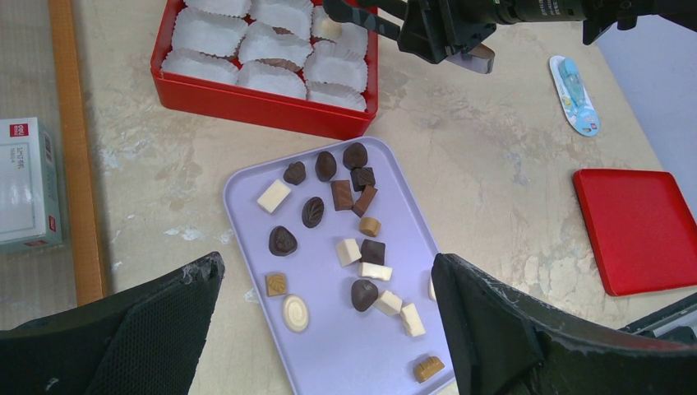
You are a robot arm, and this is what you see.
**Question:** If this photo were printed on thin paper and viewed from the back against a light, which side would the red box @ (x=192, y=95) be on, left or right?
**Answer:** Right

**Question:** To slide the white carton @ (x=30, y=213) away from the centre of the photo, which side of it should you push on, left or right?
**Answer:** Right

